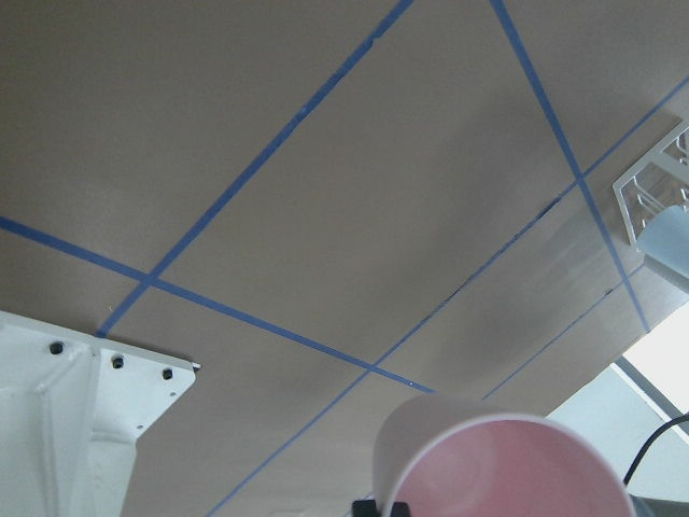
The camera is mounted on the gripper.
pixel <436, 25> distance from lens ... 428 millimetres
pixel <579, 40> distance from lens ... 513 millimetres
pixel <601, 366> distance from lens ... 1262 millimetres
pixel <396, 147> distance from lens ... 494 millimetres
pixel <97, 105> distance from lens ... 347 millimetres
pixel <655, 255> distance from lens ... 696 millimetres
